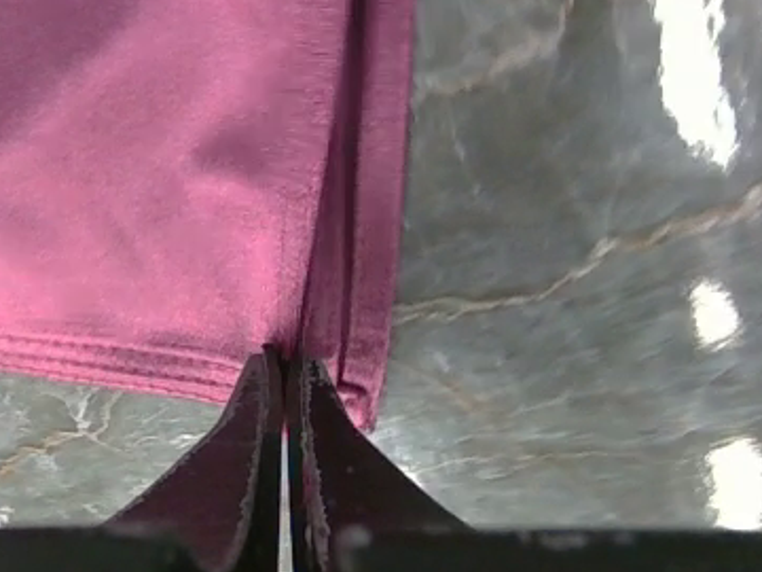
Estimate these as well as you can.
> left or right of the gripper, the cloth near 17,45?
Left
> Compute the distance along the gripper's forward axis from the finger tips to the cloth near 17,45.
4.3cm
